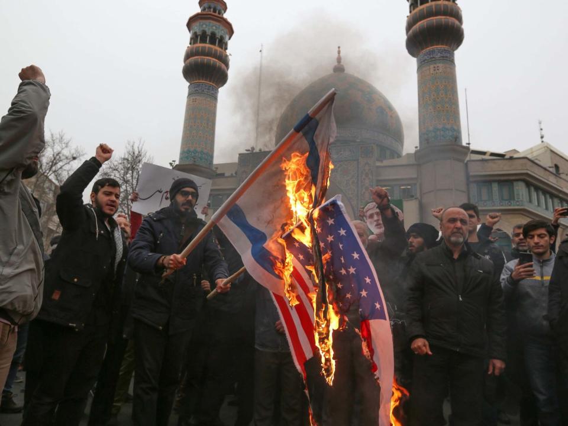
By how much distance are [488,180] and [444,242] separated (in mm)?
21341

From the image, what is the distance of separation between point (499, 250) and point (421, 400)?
2.29 metres

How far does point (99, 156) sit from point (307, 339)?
1.95m

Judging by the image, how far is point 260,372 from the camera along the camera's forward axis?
366 centimetres

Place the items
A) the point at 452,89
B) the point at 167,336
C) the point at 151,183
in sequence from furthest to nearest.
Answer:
1. the point at 452,89
2. the point at 151,183
3. the point at 167,336

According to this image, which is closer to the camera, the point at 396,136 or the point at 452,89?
the point at 452,89

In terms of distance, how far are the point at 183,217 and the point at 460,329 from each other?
236cm

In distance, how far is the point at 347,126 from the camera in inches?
1075

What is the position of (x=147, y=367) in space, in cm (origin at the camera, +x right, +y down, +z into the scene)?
(-98, 111, 300)

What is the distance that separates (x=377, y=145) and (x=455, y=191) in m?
11.7

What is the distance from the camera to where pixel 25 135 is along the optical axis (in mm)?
2102

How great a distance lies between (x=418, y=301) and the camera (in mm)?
3426

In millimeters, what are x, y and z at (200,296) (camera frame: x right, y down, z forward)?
(-696, 701, 3520)

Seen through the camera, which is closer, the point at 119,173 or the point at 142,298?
the point at 142,298

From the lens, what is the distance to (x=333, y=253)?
8.21ft

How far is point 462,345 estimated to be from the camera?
3.14m

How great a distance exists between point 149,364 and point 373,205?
4.23m

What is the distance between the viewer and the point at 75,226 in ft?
10.3

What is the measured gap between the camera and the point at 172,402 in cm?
326

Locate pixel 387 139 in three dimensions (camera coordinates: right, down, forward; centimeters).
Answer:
(705, -499, 2870)

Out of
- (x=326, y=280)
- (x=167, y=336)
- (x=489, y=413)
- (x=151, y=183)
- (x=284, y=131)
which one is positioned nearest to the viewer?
(x=326, y=280)

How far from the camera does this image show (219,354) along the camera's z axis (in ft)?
12.8

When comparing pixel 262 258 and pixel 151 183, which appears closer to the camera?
pixel 262 258
